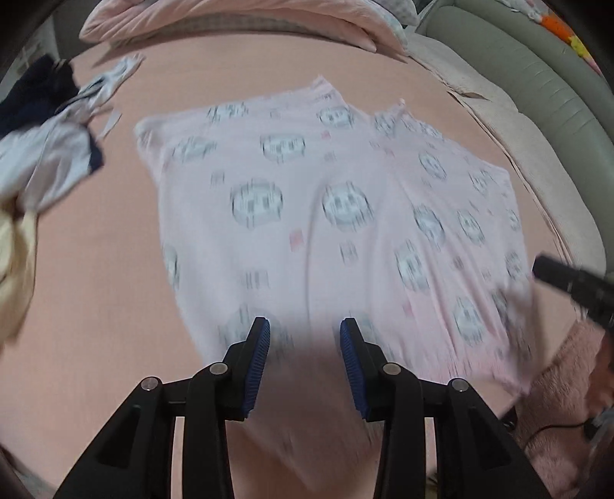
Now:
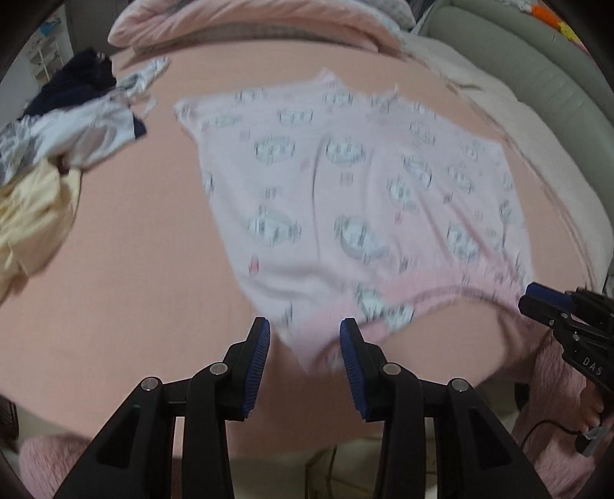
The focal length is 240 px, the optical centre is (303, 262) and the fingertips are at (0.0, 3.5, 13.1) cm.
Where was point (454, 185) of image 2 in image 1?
[464, 237]
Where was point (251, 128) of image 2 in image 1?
[226, 165]
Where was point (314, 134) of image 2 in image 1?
[306, 177]
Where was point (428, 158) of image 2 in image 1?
[439, 202]
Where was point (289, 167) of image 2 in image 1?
[276, 236]
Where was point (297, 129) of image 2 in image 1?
[286, 167]
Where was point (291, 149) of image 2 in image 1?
[278, 203]
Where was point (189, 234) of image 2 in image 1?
[157, 331]
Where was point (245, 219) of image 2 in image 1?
[220, 326]
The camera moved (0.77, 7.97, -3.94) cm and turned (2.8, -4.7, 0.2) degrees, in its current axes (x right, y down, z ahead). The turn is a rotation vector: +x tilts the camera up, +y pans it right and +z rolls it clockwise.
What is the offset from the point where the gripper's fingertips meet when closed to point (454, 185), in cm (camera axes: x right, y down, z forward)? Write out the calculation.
In image 1: (464, 237)
Lens distortion: too large to triangulate
Depth by eye ~ 23.8 cm
Right of the camera ~ 18.3 cm
Down from the camera ~ -9.3 cm
Offset = (right, down, depth) - fingertips = (18.3, -9.3, 23.8) - (0.0, 3.5, 13.1) = (18.3, -12.8, 10.7) cm
Between the fingers? no
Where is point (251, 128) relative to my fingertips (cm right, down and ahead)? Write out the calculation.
In image 1: (226, 165)
Lens distortion: too large to triangulate
Depth by eye ~ 24.6 cm
Right of the camera ~ -6.2 cm
Down from the camera ~ -15.8 cm
Offset = (right, down, depth) - fingertips = (-6.2, -15.8, 24.6) - (0.0, 3.5, 13.1) = (-6.2, -19.3, 11.5) cm
Between the fingers? no
